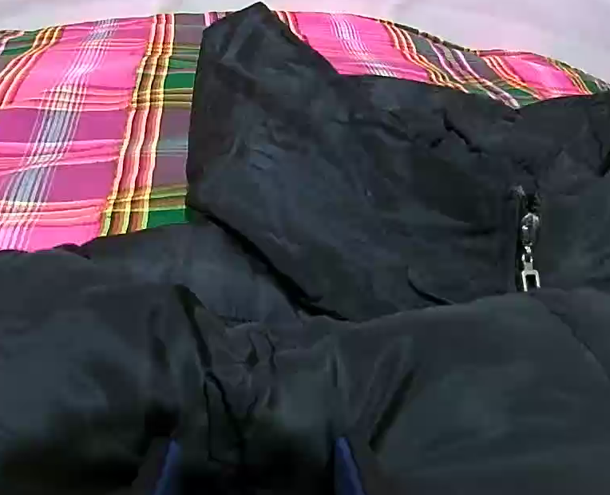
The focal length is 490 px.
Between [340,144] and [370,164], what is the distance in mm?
16

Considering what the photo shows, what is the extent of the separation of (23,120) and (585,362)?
1.224 feet

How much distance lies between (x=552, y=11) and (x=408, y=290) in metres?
0.664

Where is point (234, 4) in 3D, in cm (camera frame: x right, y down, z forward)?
(-8.0, -31.1, 56.5)

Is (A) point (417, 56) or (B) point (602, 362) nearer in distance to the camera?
(B) point (602, 362)

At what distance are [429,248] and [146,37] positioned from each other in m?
0.413

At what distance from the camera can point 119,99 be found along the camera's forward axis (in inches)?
13.93

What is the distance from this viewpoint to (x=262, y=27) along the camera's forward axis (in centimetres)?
27.1

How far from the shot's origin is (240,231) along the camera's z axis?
18.5 cm

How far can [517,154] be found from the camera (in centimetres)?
22.9

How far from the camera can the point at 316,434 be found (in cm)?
11.1

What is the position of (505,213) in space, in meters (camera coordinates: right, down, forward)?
(0.085, -0.016, 0.196)

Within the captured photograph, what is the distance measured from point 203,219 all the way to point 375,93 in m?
0.207

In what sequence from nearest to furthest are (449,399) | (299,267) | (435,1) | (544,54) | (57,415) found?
(57,415) < (449,399) < (299,267) < (435,1) < (544,54)

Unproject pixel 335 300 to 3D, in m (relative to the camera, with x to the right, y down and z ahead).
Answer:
(0.011, 0.018, 0.167)

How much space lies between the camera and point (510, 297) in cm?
15.7

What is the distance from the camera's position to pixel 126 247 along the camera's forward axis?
170mm

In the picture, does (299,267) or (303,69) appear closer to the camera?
(299,267)

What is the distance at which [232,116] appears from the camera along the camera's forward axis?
0.763 ft

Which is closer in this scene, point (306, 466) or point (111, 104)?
point (306, 466)

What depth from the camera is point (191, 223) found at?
19.1 cm

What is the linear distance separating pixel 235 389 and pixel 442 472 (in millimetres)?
56

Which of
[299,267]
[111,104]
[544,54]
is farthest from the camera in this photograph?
[544,54]
